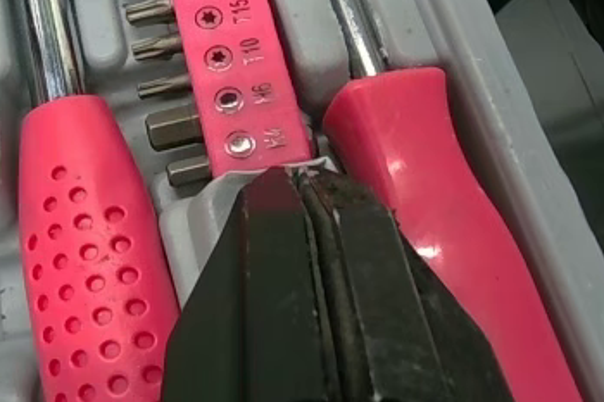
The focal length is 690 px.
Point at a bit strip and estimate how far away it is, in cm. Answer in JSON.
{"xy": [220, 43], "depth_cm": 11.3}
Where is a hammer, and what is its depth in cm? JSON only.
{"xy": [78, 259], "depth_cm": 10.0}
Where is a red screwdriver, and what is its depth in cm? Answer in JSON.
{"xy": [444, 206], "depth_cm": 9.7}
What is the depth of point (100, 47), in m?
0.121
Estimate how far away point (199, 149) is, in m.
0.115
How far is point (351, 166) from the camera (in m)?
0.107
